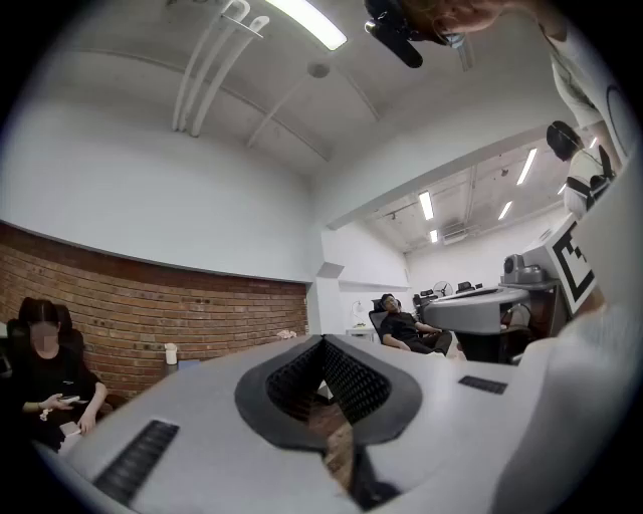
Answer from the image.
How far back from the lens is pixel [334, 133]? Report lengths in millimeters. 1856 mm
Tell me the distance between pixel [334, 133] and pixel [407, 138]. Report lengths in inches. 41.7 in
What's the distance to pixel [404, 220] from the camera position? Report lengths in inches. 152.4 in
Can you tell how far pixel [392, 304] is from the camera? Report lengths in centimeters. 175.0 cm
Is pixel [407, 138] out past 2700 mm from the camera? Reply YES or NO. NO
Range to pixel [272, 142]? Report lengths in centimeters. 173.1 cm
